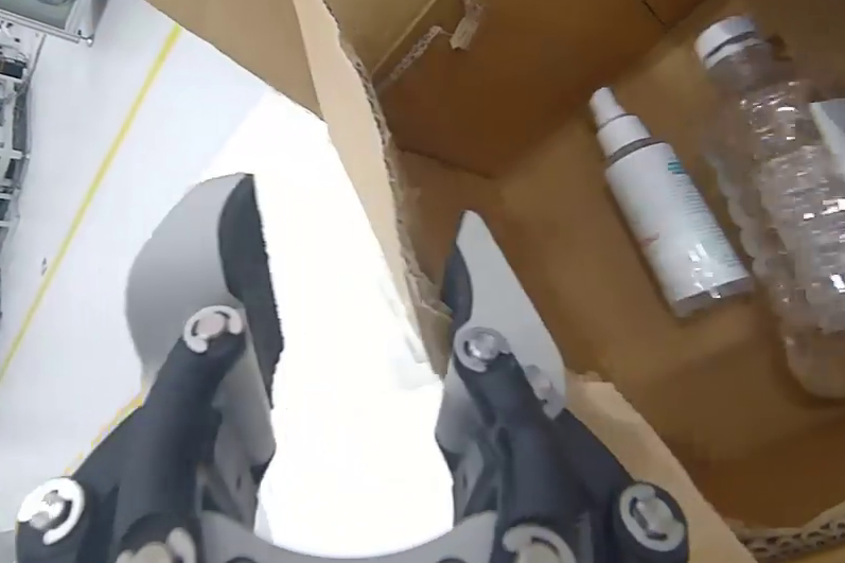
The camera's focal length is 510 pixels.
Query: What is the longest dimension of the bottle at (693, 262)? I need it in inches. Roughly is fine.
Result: Roughly 5 in.
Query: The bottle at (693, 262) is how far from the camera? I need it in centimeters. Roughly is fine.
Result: Roughly 25 cm.
